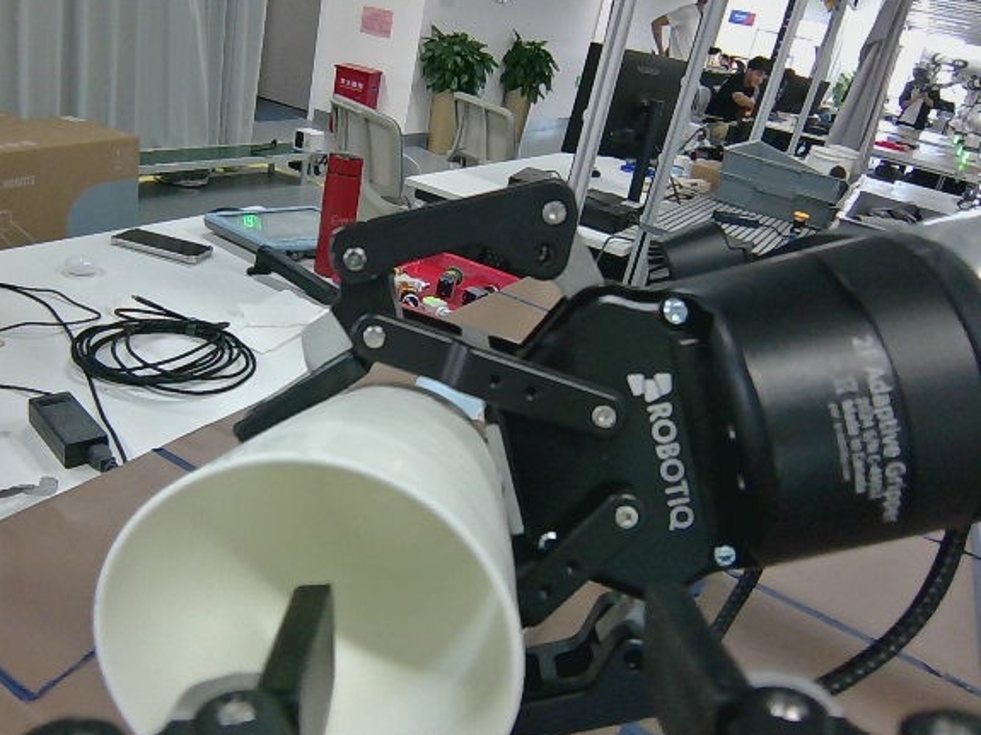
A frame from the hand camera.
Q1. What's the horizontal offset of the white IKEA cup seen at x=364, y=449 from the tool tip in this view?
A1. 2.6 cm to the left

